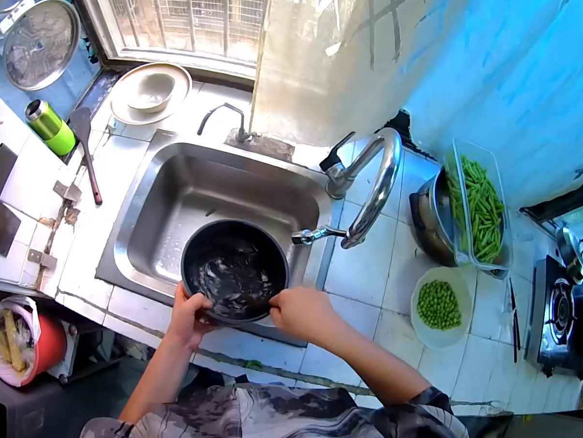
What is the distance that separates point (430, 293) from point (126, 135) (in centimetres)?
86.2

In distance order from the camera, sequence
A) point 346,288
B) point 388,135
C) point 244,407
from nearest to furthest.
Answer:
point 244,407, point 388,135, point 346,288

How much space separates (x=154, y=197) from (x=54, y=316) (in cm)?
44.5

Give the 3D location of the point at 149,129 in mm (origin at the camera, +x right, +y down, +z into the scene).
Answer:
(-363, -243, 694)

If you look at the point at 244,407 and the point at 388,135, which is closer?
the point at 244,407

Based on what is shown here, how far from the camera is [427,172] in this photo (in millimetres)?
815

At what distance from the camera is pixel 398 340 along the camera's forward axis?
647 millimetres

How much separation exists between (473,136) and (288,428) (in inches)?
27.60

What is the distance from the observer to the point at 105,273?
57.0cm

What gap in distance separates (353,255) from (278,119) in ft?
1.15

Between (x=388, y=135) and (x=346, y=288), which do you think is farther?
(x=346, y=288)

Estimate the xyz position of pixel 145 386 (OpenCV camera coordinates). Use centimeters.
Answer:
(-21.0, 24.3, 34.8)

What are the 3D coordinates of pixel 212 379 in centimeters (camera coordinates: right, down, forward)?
(-17.1, 35.5, 57.9)

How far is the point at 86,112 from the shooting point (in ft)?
2.15

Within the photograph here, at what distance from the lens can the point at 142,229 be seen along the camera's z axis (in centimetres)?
69.4

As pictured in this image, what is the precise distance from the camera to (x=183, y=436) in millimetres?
246

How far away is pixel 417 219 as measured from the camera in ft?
2.01

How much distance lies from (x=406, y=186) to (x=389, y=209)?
0.10 m

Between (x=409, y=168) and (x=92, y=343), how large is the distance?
119.3 cm

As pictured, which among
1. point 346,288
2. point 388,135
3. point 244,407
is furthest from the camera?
point 346,288

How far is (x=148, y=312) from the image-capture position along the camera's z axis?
564mm

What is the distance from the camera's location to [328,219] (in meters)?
0.70
